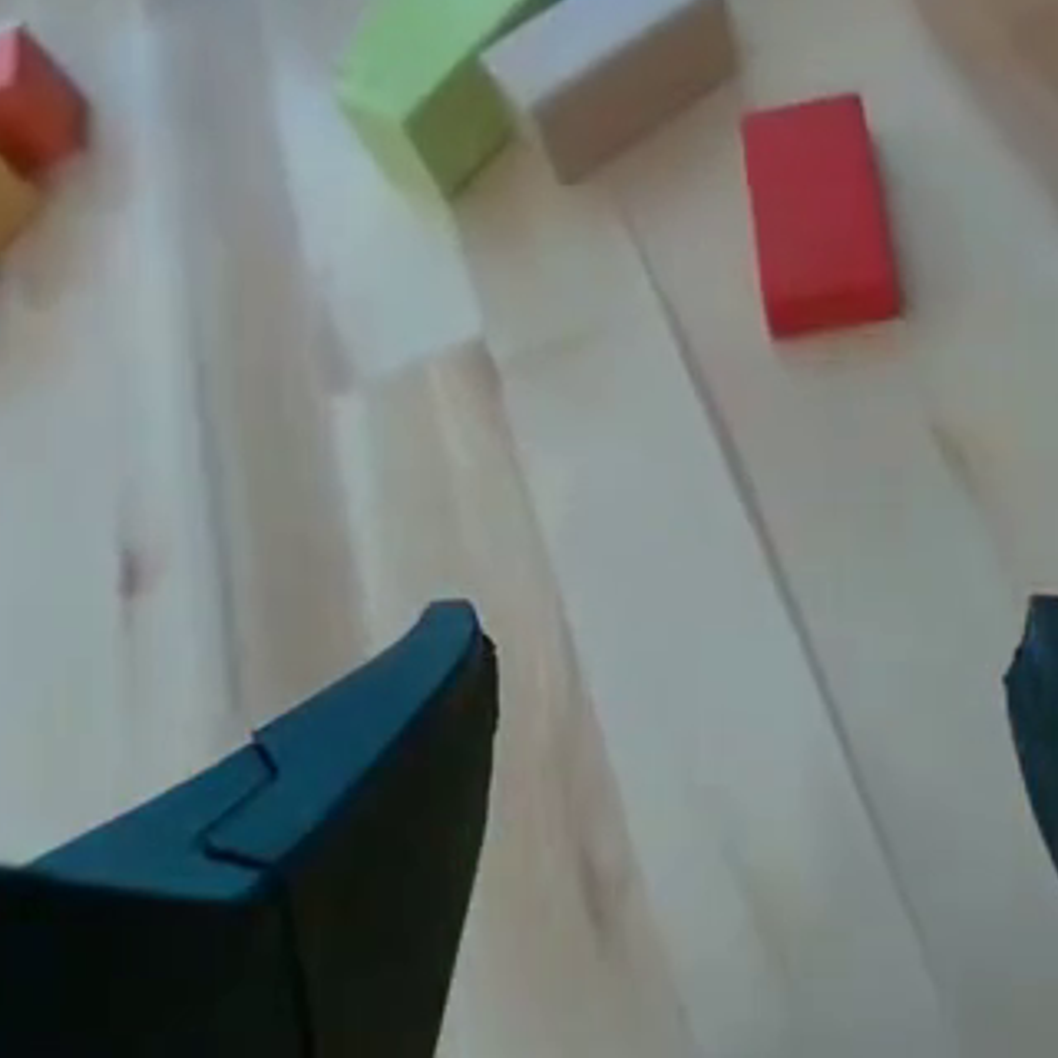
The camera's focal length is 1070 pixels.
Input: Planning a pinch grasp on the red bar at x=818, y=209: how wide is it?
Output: 0.031 metres
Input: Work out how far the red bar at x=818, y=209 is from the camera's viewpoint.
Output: 0.249 metres
